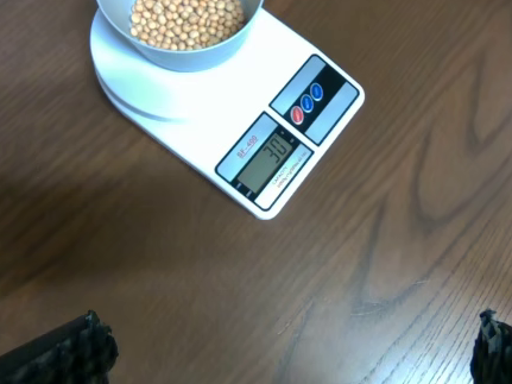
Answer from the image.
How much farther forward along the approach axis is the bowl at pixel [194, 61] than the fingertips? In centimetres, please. The bowl: 22.4 centimetres.
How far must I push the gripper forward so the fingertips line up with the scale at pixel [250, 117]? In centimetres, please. It's 25.1 centimetres.
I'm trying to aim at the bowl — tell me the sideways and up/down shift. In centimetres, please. Jog 7.3 centimetres to the left and 4.4 centimetres up.
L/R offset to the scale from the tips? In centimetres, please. 3.8 centimetres to the left.
